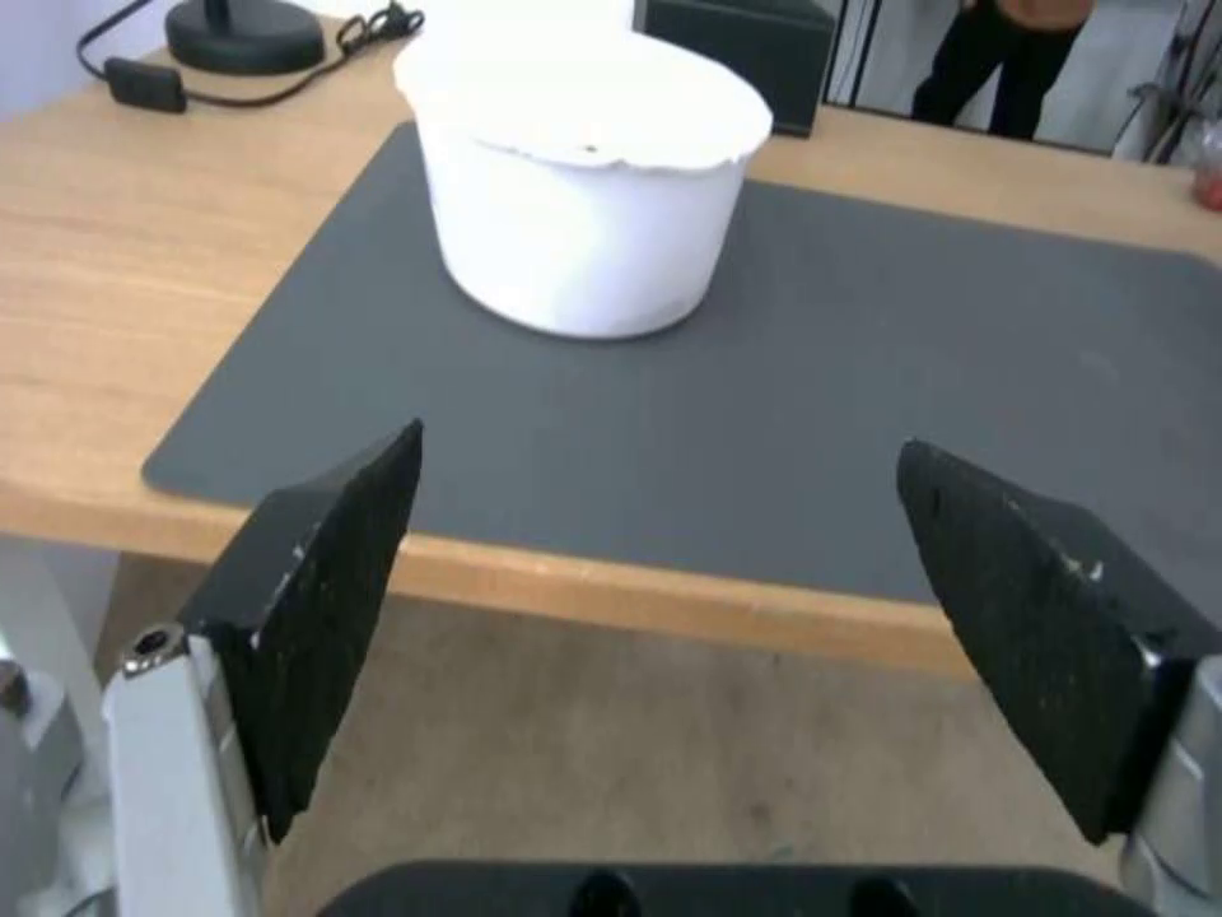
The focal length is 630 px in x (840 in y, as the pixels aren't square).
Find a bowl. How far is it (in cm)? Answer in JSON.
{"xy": [584, 192], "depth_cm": 31.1}
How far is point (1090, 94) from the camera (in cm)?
256.3
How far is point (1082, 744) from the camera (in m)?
0.080
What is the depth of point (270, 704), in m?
0.079
